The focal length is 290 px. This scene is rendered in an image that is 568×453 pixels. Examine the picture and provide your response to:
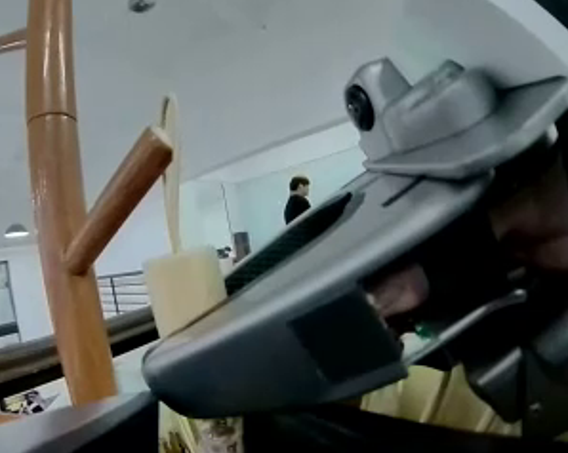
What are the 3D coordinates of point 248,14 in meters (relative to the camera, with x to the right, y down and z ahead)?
(-0.259, -2.279, 2.753)

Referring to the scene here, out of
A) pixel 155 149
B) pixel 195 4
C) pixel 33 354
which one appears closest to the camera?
pixel 155 149

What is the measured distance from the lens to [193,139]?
3.543 m

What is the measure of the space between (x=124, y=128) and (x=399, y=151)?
4505 millimetres

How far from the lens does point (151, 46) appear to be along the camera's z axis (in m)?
2.694

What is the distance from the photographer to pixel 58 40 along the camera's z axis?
135 millimetres

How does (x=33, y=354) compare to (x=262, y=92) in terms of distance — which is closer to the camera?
(x=33, y=354)

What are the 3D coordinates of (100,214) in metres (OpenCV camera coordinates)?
(-0.086, -0.008, 0.118)

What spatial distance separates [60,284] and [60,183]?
59mm

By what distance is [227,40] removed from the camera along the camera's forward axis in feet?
10.090

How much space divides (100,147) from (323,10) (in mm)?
3544

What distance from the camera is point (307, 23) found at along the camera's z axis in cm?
275.9

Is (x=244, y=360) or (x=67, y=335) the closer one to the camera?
(x=244, y=360)

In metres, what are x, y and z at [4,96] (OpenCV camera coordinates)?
(-3.076, -1.666, 2.206)

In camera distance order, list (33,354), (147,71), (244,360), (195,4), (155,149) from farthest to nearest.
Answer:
(147,71), (195,4), (33,354), (155,149), (244,360)

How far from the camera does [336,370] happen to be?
0.077m

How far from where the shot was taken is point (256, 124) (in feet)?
10.648

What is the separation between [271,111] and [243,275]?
3279 mm

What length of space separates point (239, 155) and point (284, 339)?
3.470 metres

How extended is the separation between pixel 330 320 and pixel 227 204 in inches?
189.74

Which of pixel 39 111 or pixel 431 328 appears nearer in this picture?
pixel 431 328

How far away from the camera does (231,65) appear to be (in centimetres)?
313.7

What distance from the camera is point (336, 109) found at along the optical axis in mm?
2917
